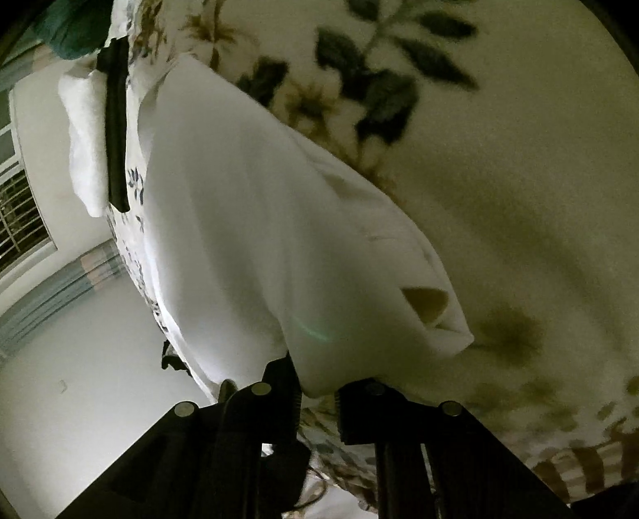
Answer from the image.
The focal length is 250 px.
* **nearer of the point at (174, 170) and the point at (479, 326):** The point at (479, 326)
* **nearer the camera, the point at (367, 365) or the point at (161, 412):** The point at (367, 365)
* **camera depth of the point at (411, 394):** 91 mm
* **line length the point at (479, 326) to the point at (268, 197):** 79 mm
